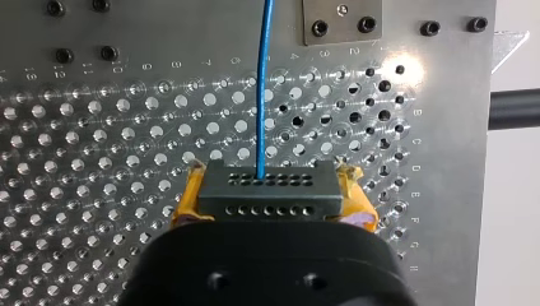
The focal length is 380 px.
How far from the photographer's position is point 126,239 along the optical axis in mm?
295

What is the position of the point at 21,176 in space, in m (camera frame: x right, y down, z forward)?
(-0.183, 0.009, 0.282)

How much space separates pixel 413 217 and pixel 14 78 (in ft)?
0.991

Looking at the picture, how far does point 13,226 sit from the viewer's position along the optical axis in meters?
0.291

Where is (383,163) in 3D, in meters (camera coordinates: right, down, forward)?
(0.082, 0.000, 0.280)

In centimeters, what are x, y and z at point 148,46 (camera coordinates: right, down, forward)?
(-8.3, -7.9, 25.9)

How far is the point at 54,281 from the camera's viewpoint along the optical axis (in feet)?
0.996

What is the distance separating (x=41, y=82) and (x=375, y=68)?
0.229 metres

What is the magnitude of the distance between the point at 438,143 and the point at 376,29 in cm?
9.3

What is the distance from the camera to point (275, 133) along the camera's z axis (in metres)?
0.274

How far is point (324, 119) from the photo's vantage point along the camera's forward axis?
0.902ft

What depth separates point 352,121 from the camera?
0.897ft

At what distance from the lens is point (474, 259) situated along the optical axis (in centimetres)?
30.1

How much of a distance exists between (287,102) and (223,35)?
0.204ft

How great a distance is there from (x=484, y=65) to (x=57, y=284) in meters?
0.356

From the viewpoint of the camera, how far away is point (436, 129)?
274 millimetres

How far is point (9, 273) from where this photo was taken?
11.86 inches

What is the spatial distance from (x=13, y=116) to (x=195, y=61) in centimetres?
13.5
